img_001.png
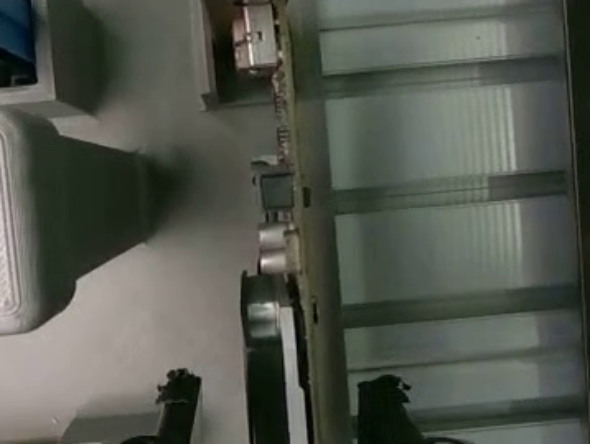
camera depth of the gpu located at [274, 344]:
15 centimetres
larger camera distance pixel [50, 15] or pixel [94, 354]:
pixel [94, 354]
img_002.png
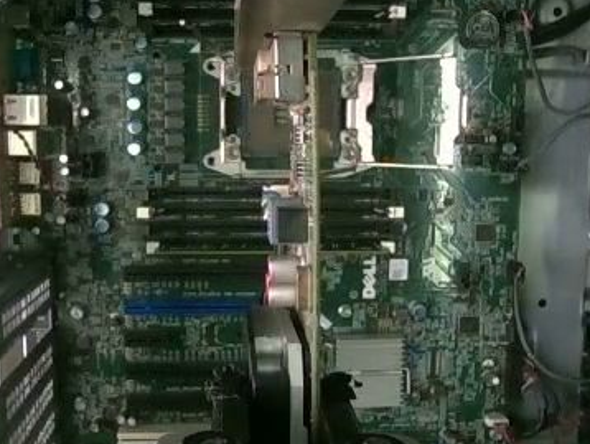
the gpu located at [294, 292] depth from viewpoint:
16 centimetres
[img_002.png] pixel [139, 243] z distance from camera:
39 centimetres
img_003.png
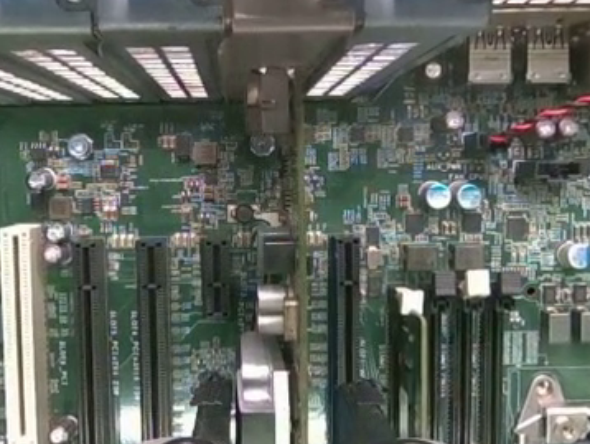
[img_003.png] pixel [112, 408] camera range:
21 centimetres
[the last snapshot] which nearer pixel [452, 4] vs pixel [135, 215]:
pixel [452, 4]
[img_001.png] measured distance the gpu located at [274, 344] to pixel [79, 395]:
11 centimetres
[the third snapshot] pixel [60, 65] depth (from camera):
13 centimetres
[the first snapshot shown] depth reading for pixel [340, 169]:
22 centimetres
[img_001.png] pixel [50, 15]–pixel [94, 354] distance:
11 centimetres
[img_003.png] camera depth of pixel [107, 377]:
21 centimetres
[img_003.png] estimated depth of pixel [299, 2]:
10 centimetres
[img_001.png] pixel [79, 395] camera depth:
22 centimetres
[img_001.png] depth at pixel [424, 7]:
22 centimetres
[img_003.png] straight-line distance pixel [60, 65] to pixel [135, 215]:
8 centimetres
